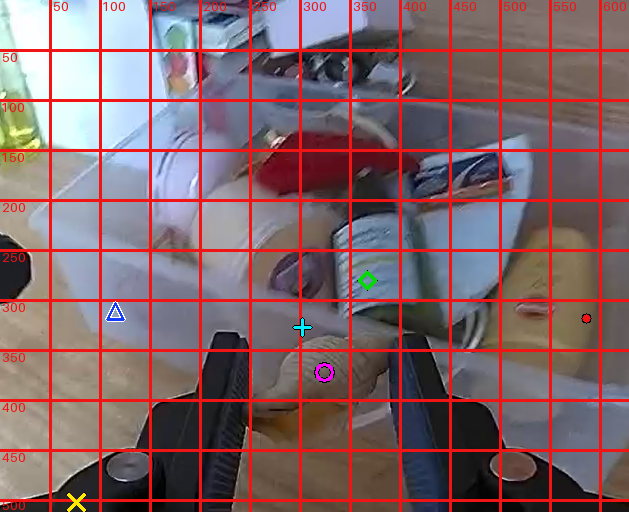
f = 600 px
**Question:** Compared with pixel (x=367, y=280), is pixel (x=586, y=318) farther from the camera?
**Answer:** Yes

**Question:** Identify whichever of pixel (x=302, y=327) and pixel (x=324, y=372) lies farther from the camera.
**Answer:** pixel (x=302, y=327)

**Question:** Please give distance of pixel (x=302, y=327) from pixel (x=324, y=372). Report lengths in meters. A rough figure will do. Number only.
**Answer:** 0.08

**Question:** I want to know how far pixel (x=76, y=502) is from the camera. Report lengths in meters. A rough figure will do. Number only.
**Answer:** 0.07

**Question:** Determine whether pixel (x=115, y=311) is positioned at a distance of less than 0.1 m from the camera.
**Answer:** No

